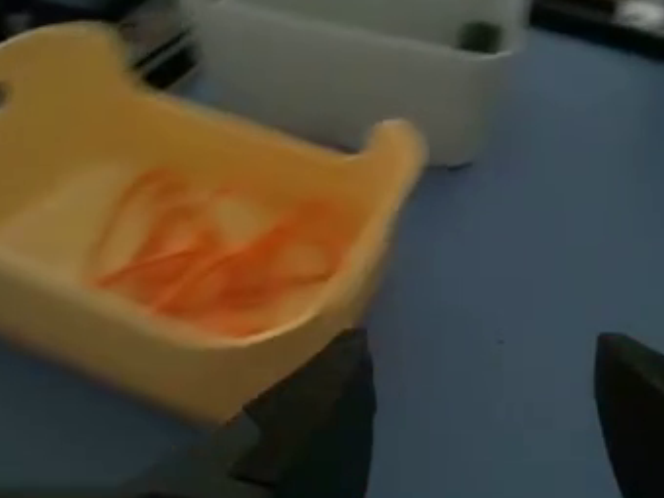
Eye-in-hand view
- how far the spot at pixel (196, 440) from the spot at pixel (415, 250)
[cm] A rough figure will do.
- about 15 cm
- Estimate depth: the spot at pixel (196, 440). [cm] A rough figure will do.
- about 26 cm
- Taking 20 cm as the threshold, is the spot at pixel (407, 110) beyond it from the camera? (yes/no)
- yes
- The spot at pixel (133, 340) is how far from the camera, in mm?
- about 226 mm
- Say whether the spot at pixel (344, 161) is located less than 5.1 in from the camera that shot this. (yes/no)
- no
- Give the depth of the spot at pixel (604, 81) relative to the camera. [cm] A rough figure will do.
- about 48 cm
